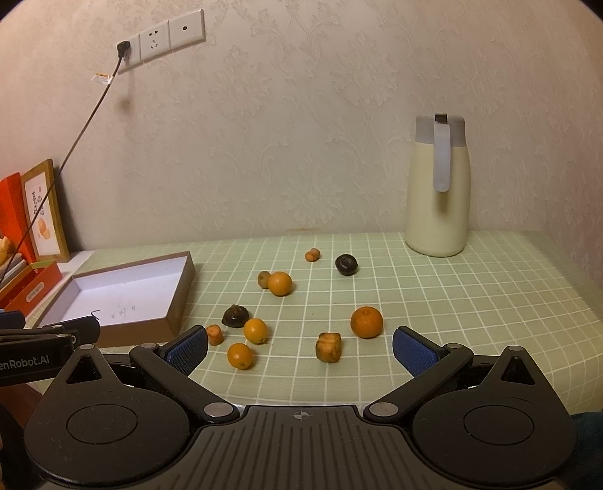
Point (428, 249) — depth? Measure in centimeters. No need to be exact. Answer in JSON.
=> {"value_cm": 51}
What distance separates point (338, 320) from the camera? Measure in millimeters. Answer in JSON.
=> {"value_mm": 396}
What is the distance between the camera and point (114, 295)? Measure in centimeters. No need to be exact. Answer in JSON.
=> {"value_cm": 50}
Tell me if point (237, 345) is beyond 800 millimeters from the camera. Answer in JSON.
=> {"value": false}
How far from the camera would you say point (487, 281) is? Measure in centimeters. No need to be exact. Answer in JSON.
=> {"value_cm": 42}
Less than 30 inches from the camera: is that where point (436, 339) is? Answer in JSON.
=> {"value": true}
